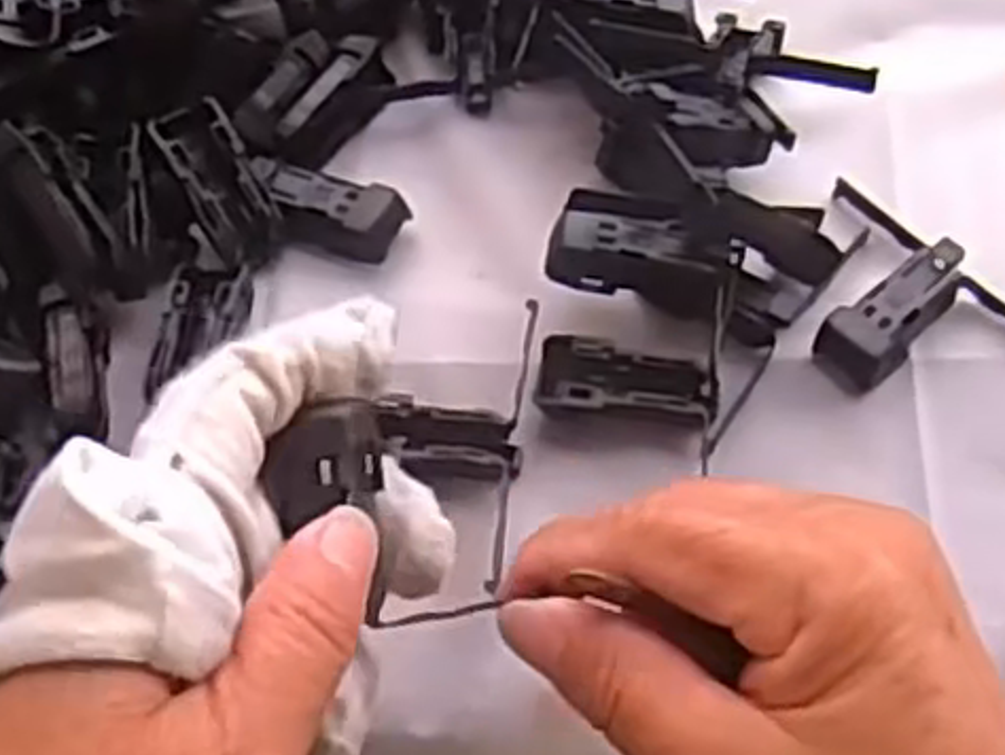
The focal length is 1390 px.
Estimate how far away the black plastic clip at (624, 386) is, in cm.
37.5
